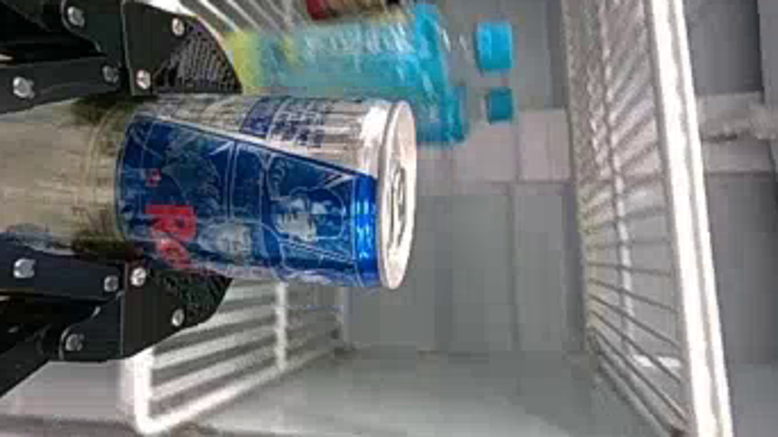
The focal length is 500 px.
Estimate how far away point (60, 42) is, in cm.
11.5
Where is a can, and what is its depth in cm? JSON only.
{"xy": [249, 187], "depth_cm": 12.5}
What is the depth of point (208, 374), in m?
0.328
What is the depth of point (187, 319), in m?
0.154
